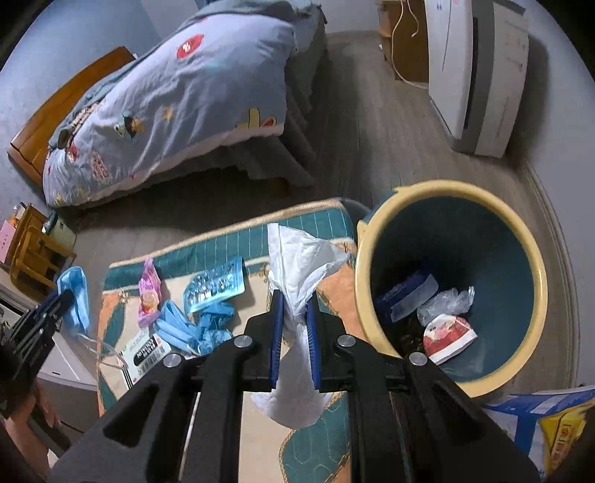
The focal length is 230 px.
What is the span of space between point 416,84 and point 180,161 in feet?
3.913

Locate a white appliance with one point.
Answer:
(480, 74)

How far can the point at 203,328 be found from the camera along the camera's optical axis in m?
0.232

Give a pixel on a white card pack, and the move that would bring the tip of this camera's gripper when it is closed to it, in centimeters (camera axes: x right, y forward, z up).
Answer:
(145, 353), offset (-22.0, 12.5, -12.5)

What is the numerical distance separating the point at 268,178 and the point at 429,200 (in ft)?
1.464

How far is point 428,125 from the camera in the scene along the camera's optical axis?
0.687 metres

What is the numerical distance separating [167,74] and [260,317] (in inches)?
21.58

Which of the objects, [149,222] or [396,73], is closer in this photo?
[149,222]

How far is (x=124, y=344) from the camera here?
0.291 meters

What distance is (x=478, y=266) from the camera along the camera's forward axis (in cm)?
29.0

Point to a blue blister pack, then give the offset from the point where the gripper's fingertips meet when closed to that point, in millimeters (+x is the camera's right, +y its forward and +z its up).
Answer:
(214, 286), offset (-105, 152, -19)

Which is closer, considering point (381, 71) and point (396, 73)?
point (396, 73)

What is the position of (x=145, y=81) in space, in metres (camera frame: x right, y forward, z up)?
(-0.374, 0.370, 0.407)

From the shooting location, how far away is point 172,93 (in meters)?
0.362

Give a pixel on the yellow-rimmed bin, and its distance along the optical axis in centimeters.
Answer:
(366, 268), 22.4 centimeters

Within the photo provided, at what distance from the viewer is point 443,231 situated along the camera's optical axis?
0.296m

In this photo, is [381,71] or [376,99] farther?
[381,71]

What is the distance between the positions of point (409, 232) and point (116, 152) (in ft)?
2.758

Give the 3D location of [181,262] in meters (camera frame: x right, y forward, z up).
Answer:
(-0.181, 0.334, -0.031)

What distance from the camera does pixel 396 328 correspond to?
1.222 ft

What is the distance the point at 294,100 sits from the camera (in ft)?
1.750

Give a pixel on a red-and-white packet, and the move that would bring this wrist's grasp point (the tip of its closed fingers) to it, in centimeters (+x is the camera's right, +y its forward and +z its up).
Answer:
(450, 334), offset (26.2, 16.8, -11.8)

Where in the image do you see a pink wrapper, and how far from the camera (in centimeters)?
(149, 297), 28.9 centimeters
